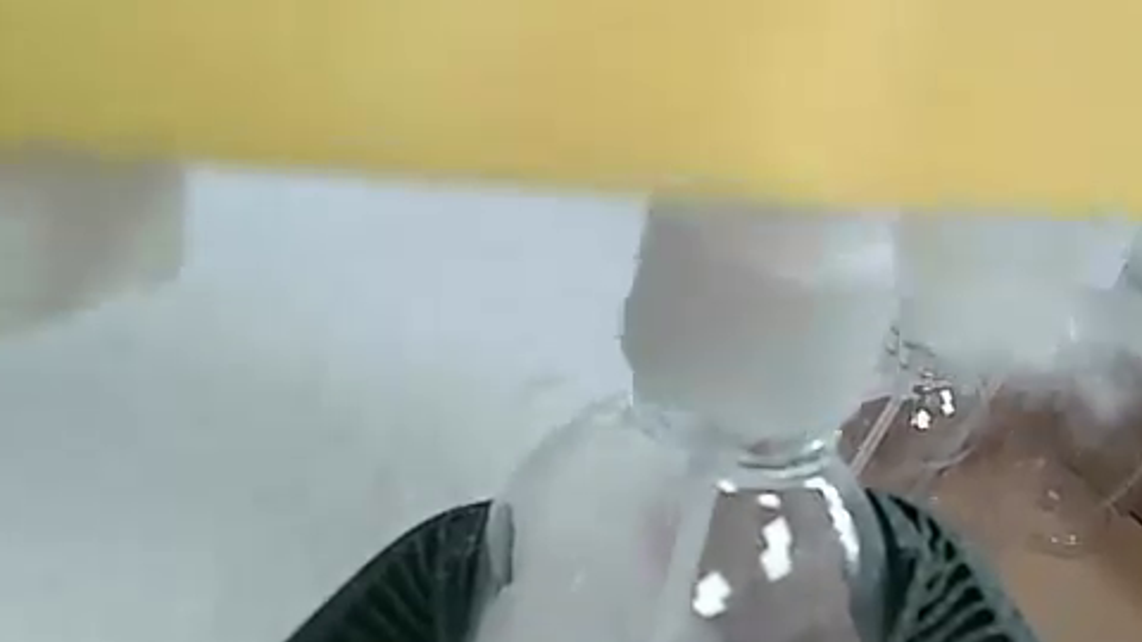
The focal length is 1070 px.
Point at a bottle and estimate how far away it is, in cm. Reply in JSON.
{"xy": [679, 636], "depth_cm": 11.1}
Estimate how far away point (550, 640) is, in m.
0.11
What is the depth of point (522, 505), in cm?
11.7
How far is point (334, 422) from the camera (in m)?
0.36
